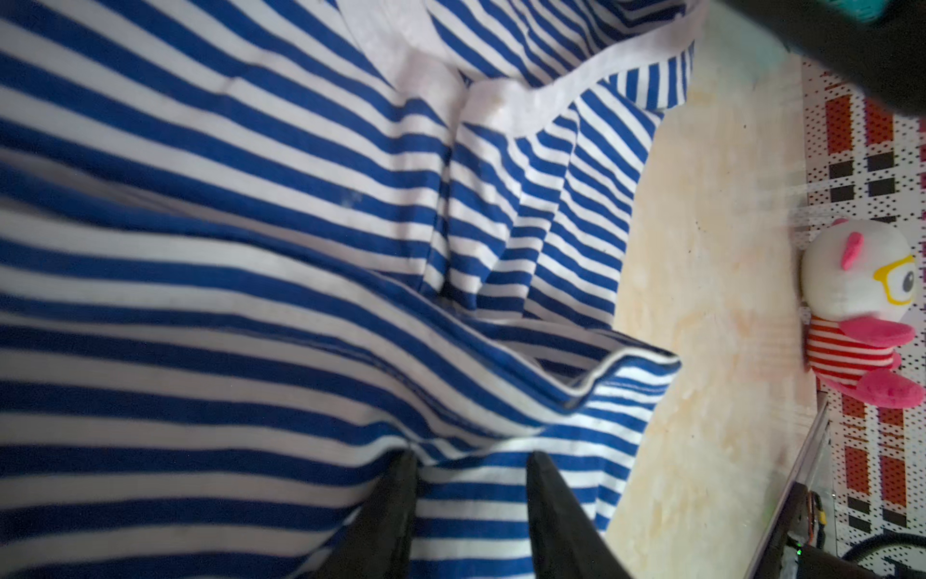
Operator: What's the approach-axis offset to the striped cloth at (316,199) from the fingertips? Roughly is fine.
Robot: 2 centimetres.
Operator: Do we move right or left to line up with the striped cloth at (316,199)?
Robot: Left.
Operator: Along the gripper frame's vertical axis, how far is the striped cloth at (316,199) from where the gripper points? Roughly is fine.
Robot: Up by 7 centimetres.
